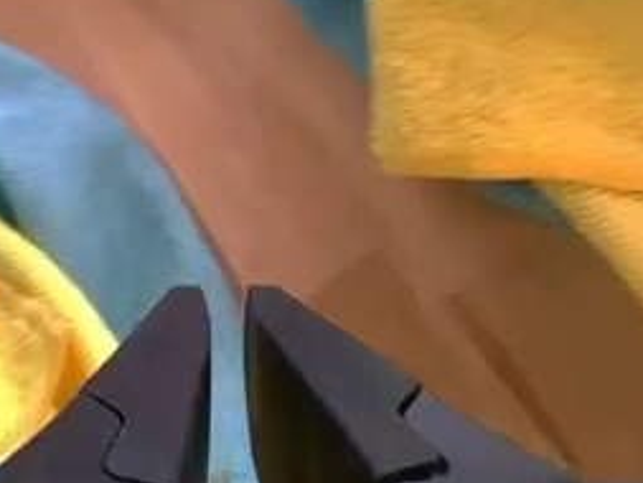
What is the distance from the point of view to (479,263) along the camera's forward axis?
0.236 metres

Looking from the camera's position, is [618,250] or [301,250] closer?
[618,250]

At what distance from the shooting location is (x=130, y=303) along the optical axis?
0.232 metres

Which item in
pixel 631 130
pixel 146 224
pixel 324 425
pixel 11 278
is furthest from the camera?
pixel 146 224

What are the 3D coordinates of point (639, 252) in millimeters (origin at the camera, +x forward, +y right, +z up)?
(196, 67, -2)

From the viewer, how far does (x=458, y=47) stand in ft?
0.643

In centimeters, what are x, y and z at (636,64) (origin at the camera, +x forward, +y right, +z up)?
(19.0, 6.6, 3.8)

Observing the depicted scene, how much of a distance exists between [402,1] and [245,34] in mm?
76

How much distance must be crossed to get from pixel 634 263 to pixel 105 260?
0.440 ft

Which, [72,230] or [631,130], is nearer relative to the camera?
[631,130]

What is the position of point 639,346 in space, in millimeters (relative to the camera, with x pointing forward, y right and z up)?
(225, 76, -25)

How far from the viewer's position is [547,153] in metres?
0.193

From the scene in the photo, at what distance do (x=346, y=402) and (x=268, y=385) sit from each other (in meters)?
0.019

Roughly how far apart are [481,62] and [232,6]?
10.1cm

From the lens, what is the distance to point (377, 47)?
204 mm

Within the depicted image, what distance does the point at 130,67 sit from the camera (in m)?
0.268

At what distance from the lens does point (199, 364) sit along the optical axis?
8.2 centimetres

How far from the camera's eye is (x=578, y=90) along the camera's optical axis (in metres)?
0.192

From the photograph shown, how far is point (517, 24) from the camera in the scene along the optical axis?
0.633 ft

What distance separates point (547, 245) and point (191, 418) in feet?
0.578

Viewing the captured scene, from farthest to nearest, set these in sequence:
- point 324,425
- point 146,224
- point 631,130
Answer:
point 146,224, point 631,130, point 324,425

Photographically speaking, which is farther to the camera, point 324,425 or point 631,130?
point 631,130

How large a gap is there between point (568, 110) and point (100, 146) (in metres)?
0.132
